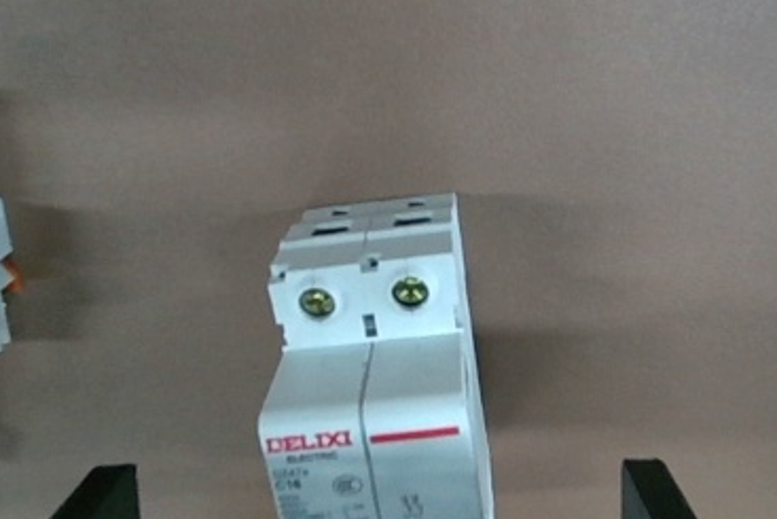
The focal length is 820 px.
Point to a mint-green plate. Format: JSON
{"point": null}
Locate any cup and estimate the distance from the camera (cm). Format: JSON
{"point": null, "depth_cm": null}
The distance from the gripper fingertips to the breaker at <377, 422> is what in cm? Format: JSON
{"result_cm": 3.3}
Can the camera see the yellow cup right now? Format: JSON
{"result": false}
